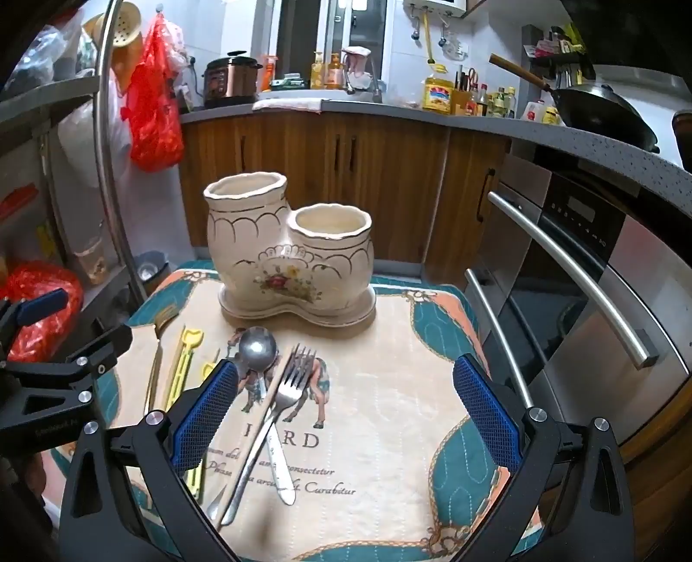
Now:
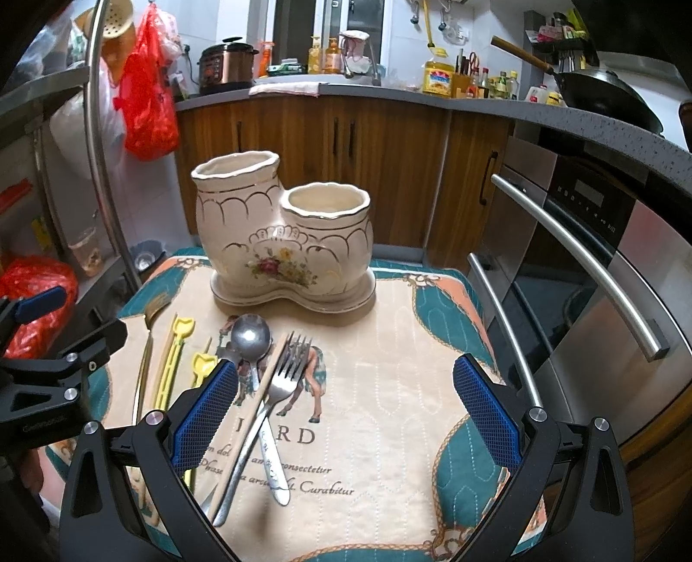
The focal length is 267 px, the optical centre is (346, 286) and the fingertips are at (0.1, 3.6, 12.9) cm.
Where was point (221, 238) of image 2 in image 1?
[231, 255]
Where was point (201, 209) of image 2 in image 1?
[213, 227]
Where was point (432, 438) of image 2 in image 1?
[429, 442]
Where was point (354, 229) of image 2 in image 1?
[357, 249]
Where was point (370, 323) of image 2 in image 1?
[370, 336]
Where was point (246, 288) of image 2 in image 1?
[253, 302]
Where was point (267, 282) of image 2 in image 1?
[273, 297]
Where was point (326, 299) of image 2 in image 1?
[329, 313]
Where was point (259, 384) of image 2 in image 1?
[267, 392]
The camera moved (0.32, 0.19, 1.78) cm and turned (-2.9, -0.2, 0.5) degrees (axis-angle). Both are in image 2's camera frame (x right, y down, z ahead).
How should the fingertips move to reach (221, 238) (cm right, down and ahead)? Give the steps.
Same point in image 1: (231, 255)
Lens distortion: too large to triangulate
Estimated depth ≈ 21.2 cm
Right of the camera ≈ -10.9 cm
Down from the camera ≈ -4.1 cm
Offset = (right, down, depth) - fingertips = (-10.9, -4.1, 21.2) - (0.1, 3.6, 12.9) = (-11.0, -7.7, 8.3) cm
If I closed now, would that point be between the fingertips? no
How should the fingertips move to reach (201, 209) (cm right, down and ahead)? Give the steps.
Same point in image 1: (213, 227)
Lens distortion: too large to triangulate
Estimated depth ≈ 20.4 cm
Right of the camera ≈ -12.8 cm
Down from the camera ≈ -6.8 cm
Offset = (right, down, depth) - fingertips = (-12.8, -6.8, 20.4) - (0.1, 3.6, 12.9) = (-12.9, -10.4, 7.5) cm
If I closed now, would that point be between the fingertips? no
